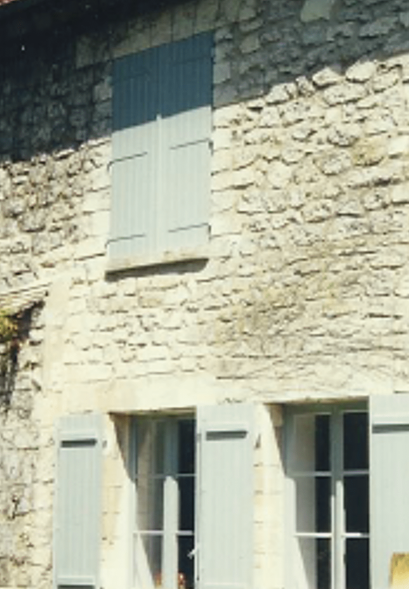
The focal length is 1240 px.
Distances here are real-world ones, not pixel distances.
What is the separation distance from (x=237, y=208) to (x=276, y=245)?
46 cm

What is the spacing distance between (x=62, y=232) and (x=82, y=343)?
949 mm

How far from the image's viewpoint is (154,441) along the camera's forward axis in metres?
9.28

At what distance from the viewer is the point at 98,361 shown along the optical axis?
9.35 meters

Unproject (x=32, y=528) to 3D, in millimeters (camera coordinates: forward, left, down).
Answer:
(9495, 1316, 1791)

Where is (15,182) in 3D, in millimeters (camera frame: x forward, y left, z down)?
(10293, 1554, -917)

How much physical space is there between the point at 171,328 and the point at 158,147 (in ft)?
4.52

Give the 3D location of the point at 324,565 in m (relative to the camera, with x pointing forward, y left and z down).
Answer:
(8.18, -0.80, 1.81)

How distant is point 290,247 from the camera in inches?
330

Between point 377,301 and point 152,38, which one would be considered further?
point 152,38

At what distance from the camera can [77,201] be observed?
9.76 m

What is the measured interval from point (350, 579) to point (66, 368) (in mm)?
2864

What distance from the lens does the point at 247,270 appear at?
858 cm

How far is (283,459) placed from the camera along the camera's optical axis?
834cm

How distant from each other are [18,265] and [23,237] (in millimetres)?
233

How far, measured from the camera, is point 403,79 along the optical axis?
26.1 feet

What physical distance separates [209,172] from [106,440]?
210 cm

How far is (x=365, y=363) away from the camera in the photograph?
786 centimetres

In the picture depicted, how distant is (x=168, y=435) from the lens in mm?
9164
